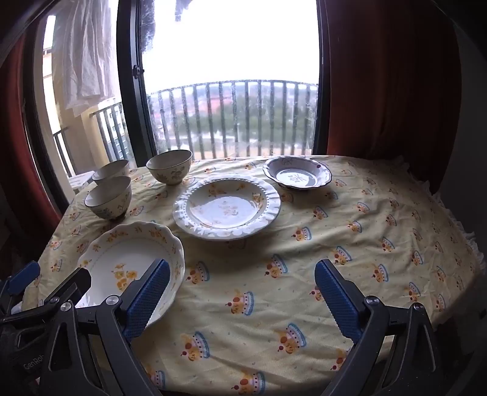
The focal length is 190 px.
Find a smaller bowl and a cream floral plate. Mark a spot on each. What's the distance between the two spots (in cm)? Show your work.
Smaller bowl: pixel (173, 168), depth ≈ 40.9 cm
Cream floral plate: pixel (225, 206), depth ≈ 38.1 cm
Gap in the image plane ≈ 15.5 cm
Depth gap = 40.9 - 38.1 = 2.8 cm
Total distance = sqrt(gap in the image plane^2 + depth gap^2) = sqrt(15.5^2 + 2.8^2) = 15.8 cm
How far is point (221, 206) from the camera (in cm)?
38.3
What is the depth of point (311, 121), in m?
0.696
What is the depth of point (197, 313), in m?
0.214
